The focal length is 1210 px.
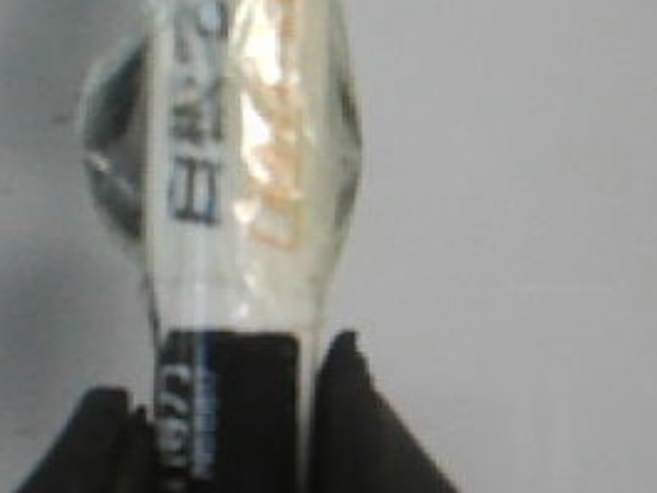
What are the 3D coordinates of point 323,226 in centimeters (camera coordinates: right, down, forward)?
(0.0, -0.2, 11.5)

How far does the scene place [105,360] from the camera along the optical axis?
0.607 feet

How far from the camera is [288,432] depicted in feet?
0.37

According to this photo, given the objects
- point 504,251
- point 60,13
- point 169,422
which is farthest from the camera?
point 504,251

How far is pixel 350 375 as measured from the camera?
119mm

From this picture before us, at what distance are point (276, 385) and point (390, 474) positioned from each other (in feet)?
0.05

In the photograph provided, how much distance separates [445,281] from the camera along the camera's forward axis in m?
0.19

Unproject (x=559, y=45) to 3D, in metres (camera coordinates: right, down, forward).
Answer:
(0.035, -0.030, 0.186)

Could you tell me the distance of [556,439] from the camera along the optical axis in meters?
0.20

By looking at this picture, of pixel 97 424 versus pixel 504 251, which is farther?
pixel 504 251

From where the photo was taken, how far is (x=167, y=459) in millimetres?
111

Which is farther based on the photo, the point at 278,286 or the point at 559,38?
the point at 559,38

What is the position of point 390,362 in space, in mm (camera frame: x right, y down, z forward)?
(10, 18, 194)

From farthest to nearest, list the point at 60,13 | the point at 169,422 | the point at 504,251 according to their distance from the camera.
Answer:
the point at 504,251 → the point at 60,13 → the point at 169,422

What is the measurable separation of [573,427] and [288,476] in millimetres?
101

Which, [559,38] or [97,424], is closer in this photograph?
[97,424]

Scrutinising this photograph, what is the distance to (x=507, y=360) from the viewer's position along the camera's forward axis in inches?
7.76

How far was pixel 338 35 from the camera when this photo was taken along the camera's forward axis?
0.391 ft

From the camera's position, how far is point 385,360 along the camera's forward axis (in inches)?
7.62

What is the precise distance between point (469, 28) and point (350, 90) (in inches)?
2.59

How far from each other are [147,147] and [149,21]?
13 millimetres
